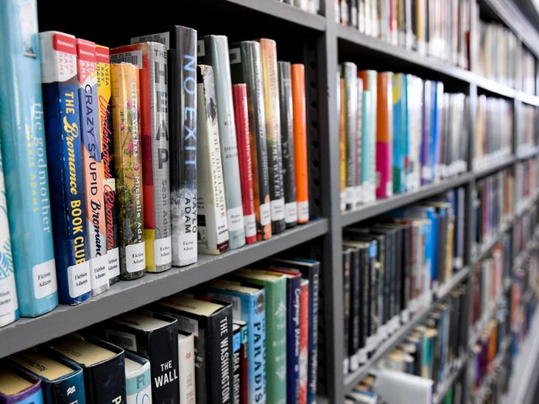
Depth of the red book spine seen at (244, 160) minus depth of the blue book spine seen at (65, 165) in centimeters?
20 cm

I'd like to know the distance between the red book spine seen at (244, 160) and the blue book spine seen at (65, 165). Use centimeters.
26 cm

how far the spot at (37, 225) from the spot at (62, 112)
Use centimeters.
10 cm

So how far away from us is the spot at (37, 225) in this picture in centimeters?
46 cm

